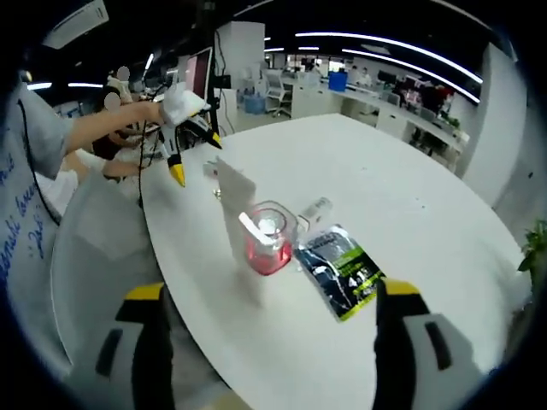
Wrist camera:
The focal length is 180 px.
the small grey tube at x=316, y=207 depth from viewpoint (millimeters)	336
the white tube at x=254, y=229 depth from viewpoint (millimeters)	133
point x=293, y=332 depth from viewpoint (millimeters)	196
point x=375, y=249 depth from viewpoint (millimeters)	293
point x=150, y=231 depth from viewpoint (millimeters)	317
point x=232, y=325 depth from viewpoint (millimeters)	202
